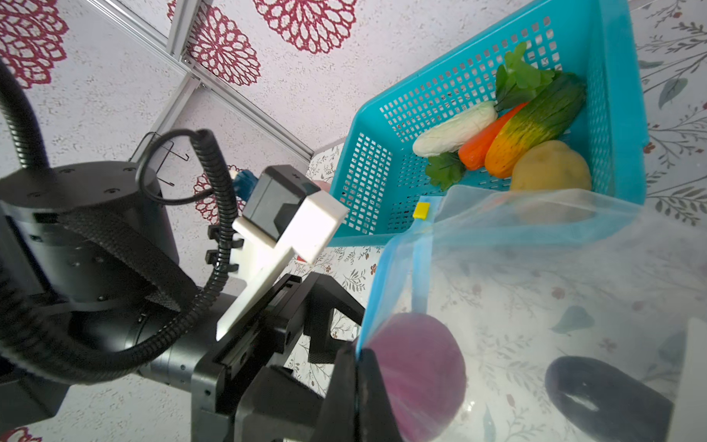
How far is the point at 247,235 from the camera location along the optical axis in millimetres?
133

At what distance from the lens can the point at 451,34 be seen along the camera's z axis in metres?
0.436

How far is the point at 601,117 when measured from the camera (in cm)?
20.9

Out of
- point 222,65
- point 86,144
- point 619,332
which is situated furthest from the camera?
point 222,65

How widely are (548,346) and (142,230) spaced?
317 mm

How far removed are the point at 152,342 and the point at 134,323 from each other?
0.032 metres

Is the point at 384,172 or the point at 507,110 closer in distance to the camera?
the point at 507,110

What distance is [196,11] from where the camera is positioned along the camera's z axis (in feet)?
1.710

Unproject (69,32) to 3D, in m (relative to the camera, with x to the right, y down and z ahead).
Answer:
(-0.593, -0.369, 0.542)

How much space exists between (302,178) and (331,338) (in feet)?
0.443

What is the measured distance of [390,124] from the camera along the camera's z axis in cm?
47.4

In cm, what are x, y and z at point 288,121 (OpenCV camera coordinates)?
(-19.7, -28.4, 78.4)

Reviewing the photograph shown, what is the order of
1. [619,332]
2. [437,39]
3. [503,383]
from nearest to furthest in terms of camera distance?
[619,332]
[503,383]
[437,39]

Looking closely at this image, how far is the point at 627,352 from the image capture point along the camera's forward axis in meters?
0.200

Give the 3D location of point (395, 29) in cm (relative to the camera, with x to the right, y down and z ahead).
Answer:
(7.5, -32.1, 45.5)

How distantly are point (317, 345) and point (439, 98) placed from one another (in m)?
0.366

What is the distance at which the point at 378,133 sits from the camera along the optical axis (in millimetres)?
488

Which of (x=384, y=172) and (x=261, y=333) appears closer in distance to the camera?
(x=261, y=333)

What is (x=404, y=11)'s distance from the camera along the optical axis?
42.7 cm

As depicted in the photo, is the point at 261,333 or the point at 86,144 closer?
the point at 261,333

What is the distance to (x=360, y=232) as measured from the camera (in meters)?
0.441

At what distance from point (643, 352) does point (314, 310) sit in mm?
252

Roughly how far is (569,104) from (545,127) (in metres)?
0.032
